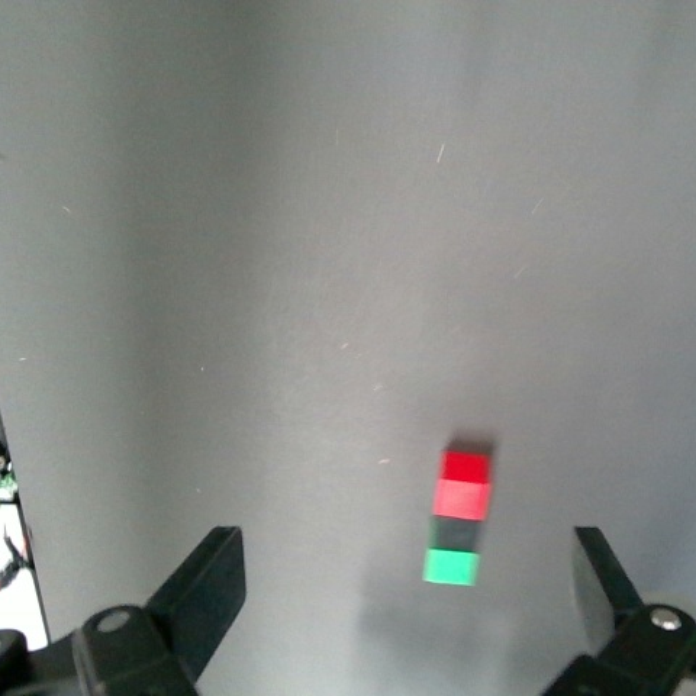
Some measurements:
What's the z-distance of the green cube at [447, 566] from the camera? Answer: About 43.7 centimeters from the camera.
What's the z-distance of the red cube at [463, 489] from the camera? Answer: About 39.8 centimeters from the camera.
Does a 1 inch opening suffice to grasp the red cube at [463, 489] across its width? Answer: No.
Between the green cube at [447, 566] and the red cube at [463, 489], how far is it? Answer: I get 8.1 centimeters.
